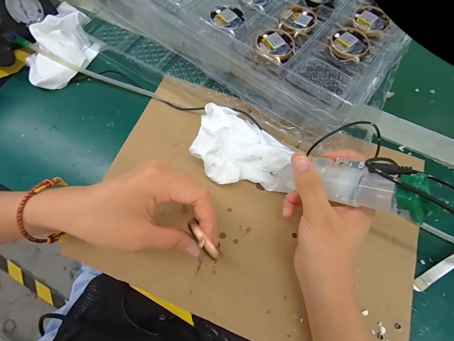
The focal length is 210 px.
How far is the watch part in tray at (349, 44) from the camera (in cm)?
25.2
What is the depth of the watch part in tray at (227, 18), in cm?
26.1
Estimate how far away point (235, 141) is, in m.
0.22
